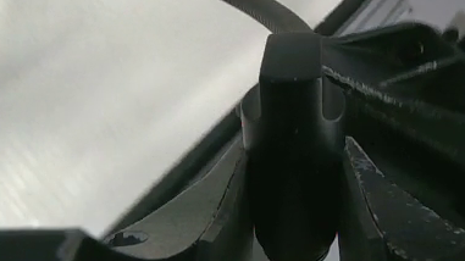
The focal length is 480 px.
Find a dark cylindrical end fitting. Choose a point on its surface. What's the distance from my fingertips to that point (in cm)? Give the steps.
Where the fingertips would meet: pixel (296, 145), depth ≈ 14.9 cm
Dark cylindrical end fitting: pixel (292, 112), depth ≈ 10.7 cm
Ahead = object depth - fingertip depth = 10.7 - 14.9 = -4.2 cm
Right of the fingertips ≈ 0.0 cm
Down from the fingertips ≈ -1.2 cm
Distance = √(ahead² + right² + down²) = √((-4.2)² + 0.0² + (-1.2)²) = 4.4 cm
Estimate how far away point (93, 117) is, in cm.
36.2
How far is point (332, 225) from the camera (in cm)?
12.9
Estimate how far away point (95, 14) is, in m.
0.366
